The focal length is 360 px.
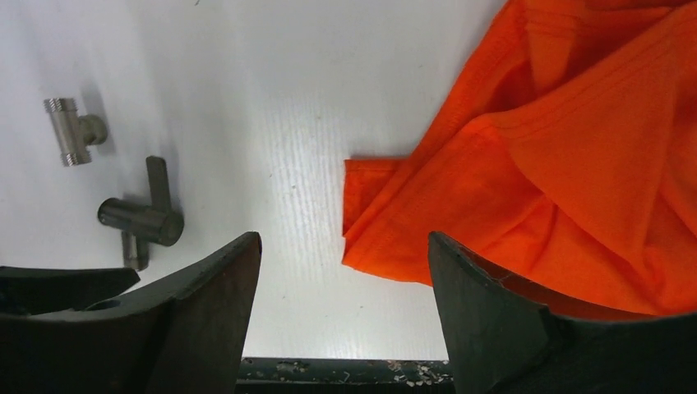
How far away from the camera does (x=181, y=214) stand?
30.8 centimetres

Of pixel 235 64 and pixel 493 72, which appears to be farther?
pixel 235 64

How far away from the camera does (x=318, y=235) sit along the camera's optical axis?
11.37 inches

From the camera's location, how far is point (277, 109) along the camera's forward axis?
0.877 ft

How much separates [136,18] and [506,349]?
0.322 m

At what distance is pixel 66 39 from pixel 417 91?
0.925ft

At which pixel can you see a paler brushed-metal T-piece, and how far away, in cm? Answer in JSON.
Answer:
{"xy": [70, 131], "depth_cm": 27.4}

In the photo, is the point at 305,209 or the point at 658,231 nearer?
the point at 658,231

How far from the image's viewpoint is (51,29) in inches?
11.17

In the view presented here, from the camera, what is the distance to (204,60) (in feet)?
0.877

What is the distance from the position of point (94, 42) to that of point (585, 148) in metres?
0.355

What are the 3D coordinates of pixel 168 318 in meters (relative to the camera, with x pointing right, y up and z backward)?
(-0.036, -0.025, -0.072)

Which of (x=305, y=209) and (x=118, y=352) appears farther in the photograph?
(x=305, y=209)

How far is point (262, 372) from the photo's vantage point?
0.352 meters

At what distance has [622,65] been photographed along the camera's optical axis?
174 mm

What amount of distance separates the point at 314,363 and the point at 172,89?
0.271 m

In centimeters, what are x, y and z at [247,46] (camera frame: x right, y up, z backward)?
(-7.2, 11.1, -25.9)

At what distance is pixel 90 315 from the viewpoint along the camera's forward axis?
0.208 feet
